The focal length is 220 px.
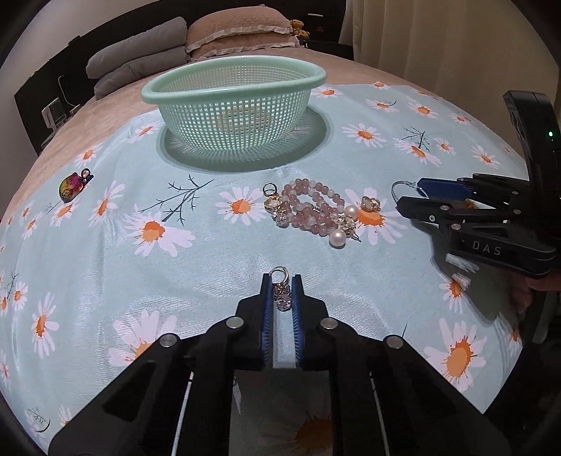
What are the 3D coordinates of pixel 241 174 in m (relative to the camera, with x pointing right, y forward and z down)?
(-0.034, 0.184, -0.047)

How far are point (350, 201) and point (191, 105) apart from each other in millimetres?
148

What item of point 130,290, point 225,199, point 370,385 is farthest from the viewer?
point 225,199

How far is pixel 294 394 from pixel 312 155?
0.196m

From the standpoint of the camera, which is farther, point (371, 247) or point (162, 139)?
point (162, 139)

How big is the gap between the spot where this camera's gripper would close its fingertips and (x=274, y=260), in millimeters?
15

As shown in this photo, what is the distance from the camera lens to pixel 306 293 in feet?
0.387

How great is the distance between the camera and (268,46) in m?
0.953

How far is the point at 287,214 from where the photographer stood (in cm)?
15.8

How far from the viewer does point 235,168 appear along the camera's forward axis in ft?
0.617

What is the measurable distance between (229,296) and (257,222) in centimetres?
5.8

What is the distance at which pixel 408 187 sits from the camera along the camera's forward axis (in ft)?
0.584

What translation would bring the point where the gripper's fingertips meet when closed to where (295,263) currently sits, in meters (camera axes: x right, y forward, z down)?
(0.010, 0.001, -0.013)

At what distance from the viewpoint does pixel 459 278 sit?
113 mm

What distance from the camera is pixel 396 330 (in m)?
0.100

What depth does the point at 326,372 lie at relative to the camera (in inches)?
3.53

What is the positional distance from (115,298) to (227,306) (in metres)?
0.082

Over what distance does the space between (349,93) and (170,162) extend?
0.325 meters

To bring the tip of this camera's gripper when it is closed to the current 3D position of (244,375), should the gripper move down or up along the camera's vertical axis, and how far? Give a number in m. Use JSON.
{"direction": "down", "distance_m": 0.039}

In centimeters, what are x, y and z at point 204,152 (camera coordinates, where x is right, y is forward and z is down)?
(-7.7, 20.3, -7.8)

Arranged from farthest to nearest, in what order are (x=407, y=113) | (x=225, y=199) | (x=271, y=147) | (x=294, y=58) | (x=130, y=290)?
(x=294, y=58) → (x=407, y=113) → (x=271, y=147) → (x=225, y=199) → (x=130, y=290)

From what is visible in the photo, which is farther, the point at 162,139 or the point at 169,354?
the point at 162,139

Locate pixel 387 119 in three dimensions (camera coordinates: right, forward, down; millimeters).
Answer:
(159, 262, -161)

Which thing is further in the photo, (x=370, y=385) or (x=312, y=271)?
(x=312, y=271)

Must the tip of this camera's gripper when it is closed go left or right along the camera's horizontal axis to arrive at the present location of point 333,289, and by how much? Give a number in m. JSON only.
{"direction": "right", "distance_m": 0.032}

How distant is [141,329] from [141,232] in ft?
0.257

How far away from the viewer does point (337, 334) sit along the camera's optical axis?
0.071m
